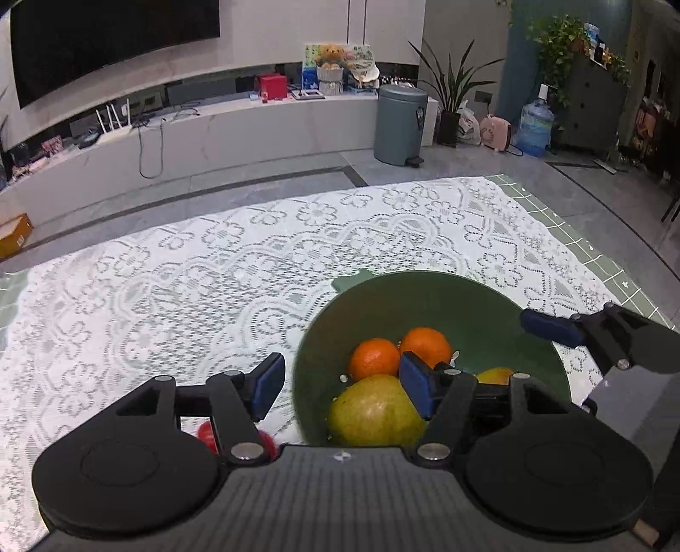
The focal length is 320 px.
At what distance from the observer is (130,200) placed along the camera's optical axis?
1.30 m

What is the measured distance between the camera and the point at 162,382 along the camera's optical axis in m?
0.09

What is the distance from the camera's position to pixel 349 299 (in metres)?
0.24

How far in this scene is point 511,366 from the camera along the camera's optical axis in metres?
0.24

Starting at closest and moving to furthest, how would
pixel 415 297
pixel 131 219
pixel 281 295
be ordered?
pixel 415 297
pixel 281 295
pixel 131 219

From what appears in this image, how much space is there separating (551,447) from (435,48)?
221.5 centimetres

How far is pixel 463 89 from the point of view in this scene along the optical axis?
5.236 feet

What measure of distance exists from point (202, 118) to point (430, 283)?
1.48 m

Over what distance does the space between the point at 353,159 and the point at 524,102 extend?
1.74 m

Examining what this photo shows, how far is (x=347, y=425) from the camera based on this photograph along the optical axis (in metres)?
0.19

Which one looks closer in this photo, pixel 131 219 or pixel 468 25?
pixel 131 219

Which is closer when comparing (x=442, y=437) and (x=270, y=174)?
(x=442, y=437)

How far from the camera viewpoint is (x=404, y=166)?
1.57m

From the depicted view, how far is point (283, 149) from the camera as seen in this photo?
1.54 m

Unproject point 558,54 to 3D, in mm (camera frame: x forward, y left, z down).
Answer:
(1530, -1696, -1798)

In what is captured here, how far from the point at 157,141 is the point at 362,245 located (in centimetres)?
140.6

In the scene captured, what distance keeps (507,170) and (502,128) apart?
0.40 meters

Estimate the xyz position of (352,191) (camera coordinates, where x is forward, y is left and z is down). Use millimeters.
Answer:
(514, -18, -153)

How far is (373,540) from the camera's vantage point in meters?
0.04

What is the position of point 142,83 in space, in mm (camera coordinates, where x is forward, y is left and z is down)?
(1185, 1061, -1068)

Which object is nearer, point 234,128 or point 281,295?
point 281,295

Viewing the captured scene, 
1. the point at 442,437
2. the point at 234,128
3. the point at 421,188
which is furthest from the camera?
the point at 234,128

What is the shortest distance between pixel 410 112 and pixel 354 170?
1.349 feet
